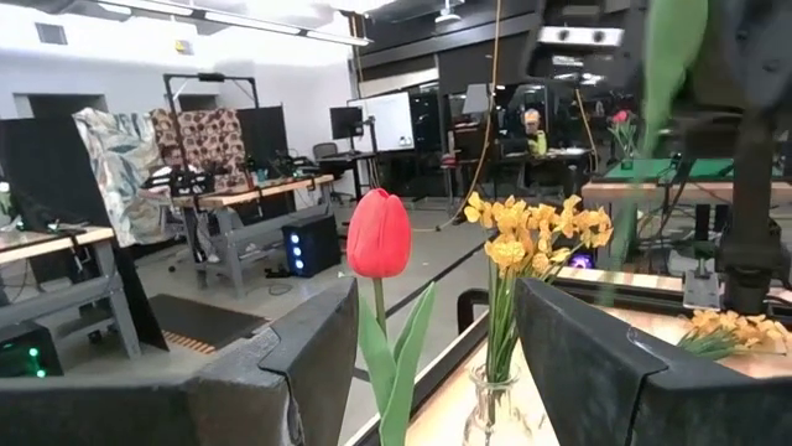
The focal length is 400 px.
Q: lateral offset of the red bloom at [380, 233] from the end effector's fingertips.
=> left: 2.1 cm
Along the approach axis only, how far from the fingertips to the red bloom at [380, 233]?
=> 9.6 cm
